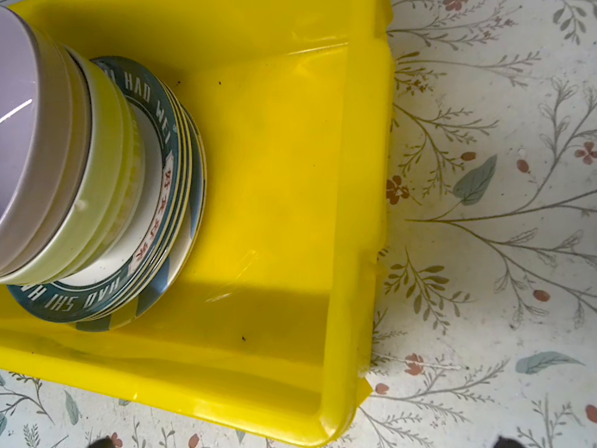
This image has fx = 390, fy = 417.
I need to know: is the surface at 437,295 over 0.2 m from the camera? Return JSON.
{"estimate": true}
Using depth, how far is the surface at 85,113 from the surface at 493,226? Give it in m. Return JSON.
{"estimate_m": 0.246}
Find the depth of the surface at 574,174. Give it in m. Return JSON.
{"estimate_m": 0.218}
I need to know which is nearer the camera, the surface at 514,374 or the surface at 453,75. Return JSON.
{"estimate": "surface at 514,374"}
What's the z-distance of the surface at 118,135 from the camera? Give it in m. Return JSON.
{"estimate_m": 0.251}
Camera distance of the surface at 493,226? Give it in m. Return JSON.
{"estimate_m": 0.231}
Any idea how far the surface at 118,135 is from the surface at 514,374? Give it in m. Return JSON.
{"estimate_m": 0.269}
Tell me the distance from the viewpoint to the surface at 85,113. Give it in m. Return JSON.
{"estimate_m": 0.232}
